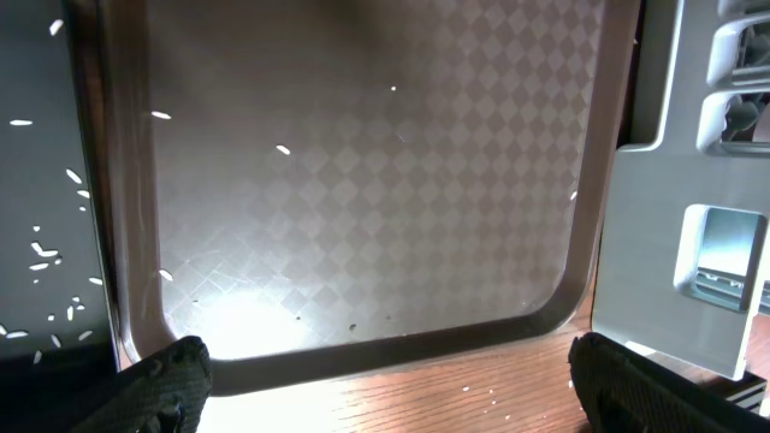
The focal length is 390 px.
The brown tray at (378, 250) lies ahead of the gripper tips, along the gripper axis, by 12.8 centimetres.
Compared with the fingertips, the brown tray at (378, 250) sits off to the side by 0.5 centimetres left.
